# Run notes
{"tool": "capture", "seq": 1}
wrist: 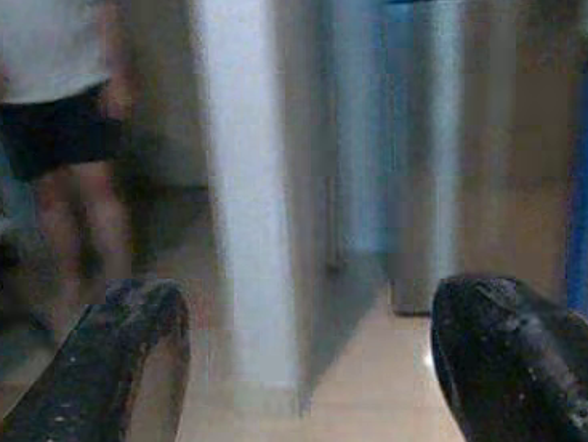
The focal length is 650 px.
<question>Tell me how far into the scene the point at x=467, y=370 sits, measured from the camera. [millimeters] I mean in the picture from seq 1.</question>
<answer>roughly 87 millimetres</answer>
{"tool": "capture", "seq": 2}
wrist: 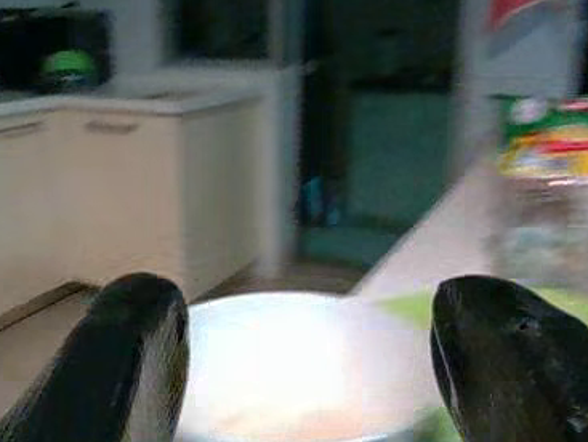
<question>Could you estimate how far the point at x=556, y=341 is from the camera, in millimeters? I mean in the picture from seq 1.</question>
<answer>roughly 73 millimetres</answer>
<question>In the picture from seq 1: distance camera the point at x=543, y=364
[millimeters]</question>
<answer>roughly 72 millimetres</answer>
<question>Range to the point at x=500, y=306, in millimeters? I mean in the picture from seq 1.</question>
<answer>roughly 83 millimetres</answer>
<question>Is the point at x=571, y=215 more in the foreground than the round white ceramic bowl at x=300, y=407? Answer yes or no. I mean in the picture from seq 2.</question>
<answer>no</answer>
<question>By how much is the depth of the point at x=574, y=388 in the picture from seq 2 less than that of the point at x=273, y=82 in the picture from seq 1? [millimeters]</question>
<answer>1122 millimetres</answer>
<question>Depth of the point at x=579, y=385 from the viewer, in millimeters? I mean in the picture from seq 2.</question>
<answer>roughly 67 millimetres</answer>
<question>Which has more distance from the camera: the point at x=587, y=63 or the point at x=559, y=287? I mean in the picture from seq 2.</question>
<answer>the point at x=587, y=63</answer>
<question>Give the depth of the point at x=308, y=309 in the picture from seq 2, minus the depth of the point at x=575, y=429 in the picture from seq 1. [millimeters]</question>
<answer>339 millimetres</answer>
